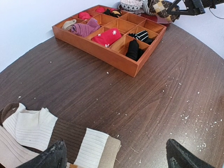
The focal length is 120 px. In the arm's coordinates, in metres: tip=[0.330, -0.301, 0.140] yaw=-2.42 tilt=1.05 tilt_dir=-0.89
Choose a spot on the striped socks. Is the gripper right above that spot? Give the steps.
Striped socks: pixel (42, 134)
Where the gripper would land: (111, 153)
Gap right in the image: about -0.144 m
Gap up in the image: about 0.021 m
Image right, in the arm's axes = (cos(yaw), sin(yaw)) = (cos(-2.42), sin(-2.42)) = (-0.751, -0.661)
Image up, in the arm's axes = (-sin(yaw), cos(yaw)) = (0.661, -0.751)
Move = gap right * image right + gap up * image up = -0.144 * (-0.751, -0.661) + 0.021 * (0.661, -0.751) = (0.122, 0.079) m
New position = tip + move = (0.330, -0.301) + (0.122, 0.079) = (0.452, -0.222) m
Distance to move = sqrt(0.122^2 + 0.079^2) = 0.145 m
Lined up (within 0.02 m)? 0.145 >= 0.02, so no
